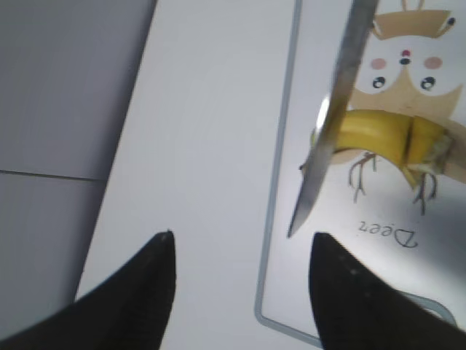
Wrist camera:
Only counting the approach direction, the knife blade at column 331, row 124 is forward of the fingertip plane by 206 mm.
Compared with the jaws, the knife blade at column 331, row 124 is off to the right.
